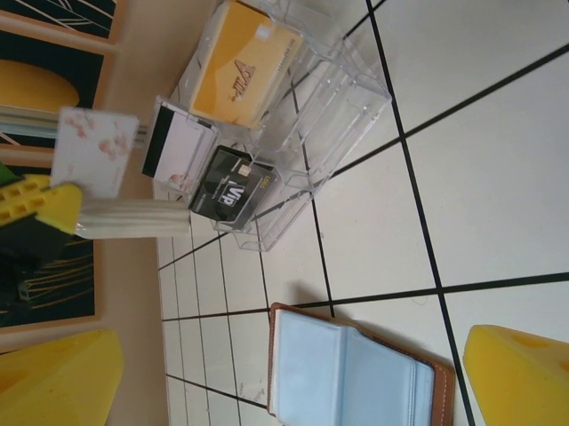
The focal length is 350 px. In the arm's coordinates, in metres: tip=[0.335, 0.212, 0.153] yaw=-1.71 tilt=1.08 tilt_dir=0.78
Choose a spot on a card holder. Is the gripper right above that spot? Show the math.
Card holder: pixel (356, 373)
Going straight down, the gripper lands at: (529, 299)
Gap right in the picture ≈ -0.109 m
Gap up in the picture ≈ -0.062 m
Picture right, in the arm's axes = (cos(yaw), sin(yaw)) = (cos(-1.71), sin(-1.71)) = (-0.139, -0.990)
Picture up, in the arm's axes = (-sin(yaw), cos(yaw)) = (0.990, -0.139)
Move = gap right · picture right + gap up · picture up = -0.109 · (-0.139, -0.990) + (-0.062) · (0.990, -0.139) = (-0.046, 0.117) m
New position = tip + move = (0.335, 0.212) + (-0.046, 0.117) = (0.289, 0.329) m
Length of the move = √((-0.046)² + 0.117²) = 0.126 m
Lined up (within 0.02 m)? 0.126 ≥ 0.02, so no
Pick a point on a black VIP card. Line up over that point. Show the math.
Black VIP card: pixel (233, 191)
Going straight down, the gripper lands at: (529, 299)
Gap right in the picture ≈ -0.212 m
Gap up in the picture ≈ 0.082 m
Picture right, in the arm's axes = (cos(yaw), sin(yaw)) = (cos(-1.71), sin(-1.71)) = (-0.139, -0.990)
Picture up, in the arm's axes = (-sin(yaw), cos(yaw)) = (0.990, -0.139)
Move = gap right · picture right + gap up · picture up = -0.212 · (-0.139, -0.990) + 0.082 · (0.990, -0.139) = (0.111, 0.198) m
New position = tip + move = (0.335, 0.212) + (0.111, 0.198) = (0.446, 0.410) m
Length of the move = √(0.111² + 0.198²) = 0.227 m
Lined up already (within 0.02 m)? 0.227 ≥ 0.02, so no
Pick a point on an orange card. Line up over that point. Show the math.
Orange card: pixel (241, 76)
Going straight down, the gripper lands at: (529, 299)
Gap right in the picture ≈ -0.142 m
Gap up in the picture ≈ 0.154 m
Picture right, in the arm's axes = (cos(yaw), sin(yaw)) = (cos(-1.71), sin(-1.71)) = (-0.139, -0.990)
Picture up, in the arm's axes = (-sin(yaw), cos(yaw)) = (0.990, -0.139)
Move = gap right · picture right + gap up · picture up = -0.142 · (-0.139, -0.990) + 0.154 · (0.990, -0.139) = (0.172, 0.119) m
New position = tip + move = (0.335, 0.212) + (0.172, 0.119) = (0.507, 0.331) m
Length of the move = √(0.172² + 0.119²) = 0.209 m
Lined up already (within 0.02 m)? 0.209 ≥ 0.02, so no
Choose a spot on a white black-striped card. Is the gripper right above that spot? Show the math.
White black-striped card: pixel (178, 150)
Going straight down, the gripper lands at: (529, 299)
Gap right in the picture ≈ -0.237 m
Gap up in the picture ≈ 0.120 m
Picture right, in the arm's axes = (cos(yaw), sin(yaw)) = (cos(-1.71), sin(-1.71)) = (-0.139, -0.990)
Picture up, in the arm's axes = (-sin(yaw), cos(yaw)) = (0.990, -0.139)
Move = gap right · picture right + gap up · picture up = -0.237 · (-0.139, -0.990) + 0.120 · (0.990, -0.139) = (0.152, 0.218) m
New position = tip + move = (0.335, 0.212) + (0.152, 0.218) = (0.487, 0.430) m
Length of the move = √(0.152² + 0.218²) = 0.266 m
Lined up (within 0.02 m)? 0.266 ≥ 0.02, so no
